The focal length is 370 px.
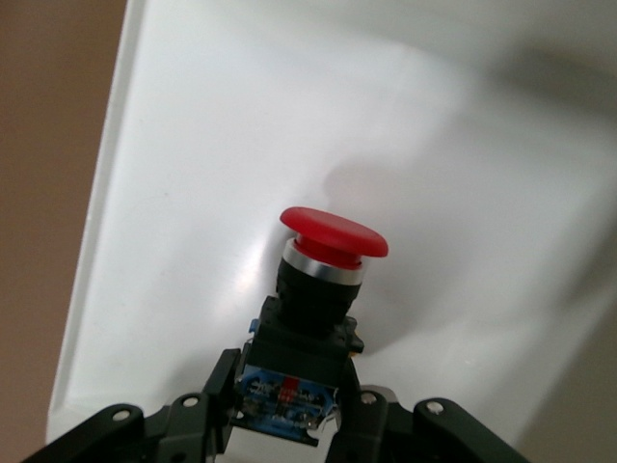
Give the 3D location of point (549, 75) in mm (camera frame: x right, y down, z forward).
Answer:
(90, -59, 138)

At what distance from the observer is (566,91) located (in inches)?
5.46

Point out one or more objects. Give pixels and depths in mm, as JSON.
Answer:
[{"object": "red button", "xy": [334, 234], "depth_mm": 121}]

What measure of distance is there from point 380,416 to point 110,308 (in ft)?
0.501

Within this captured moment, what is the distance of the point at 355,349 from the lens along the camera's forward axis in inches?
5.08

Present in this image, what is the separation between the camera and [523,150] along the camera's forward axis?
14.6 centimetres

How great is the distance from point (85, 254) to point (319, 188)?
12.4cm

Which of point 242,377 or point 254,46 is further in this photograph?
point 254,46

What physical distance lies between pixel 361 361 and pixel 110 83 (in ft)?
0.984

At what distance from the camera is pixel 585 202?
0.479ft

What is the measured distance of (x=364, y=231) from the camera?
5.21 inches

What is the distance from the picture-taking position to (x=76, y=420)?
0.689 ft

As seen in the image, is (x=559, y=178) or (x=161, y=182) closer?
(x=559, y=178)

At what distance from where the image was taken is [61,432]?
20.9 centimetres

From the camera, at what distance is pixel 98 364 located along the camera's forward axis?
0.205 m

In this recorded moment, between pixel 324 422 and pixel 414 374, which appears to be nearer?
pixel 324 422

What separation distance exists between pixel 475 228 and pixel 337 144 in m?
0.068

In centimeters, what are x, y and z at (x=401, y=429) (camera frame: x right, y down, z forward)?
(2.6, 5.7, 10.8)
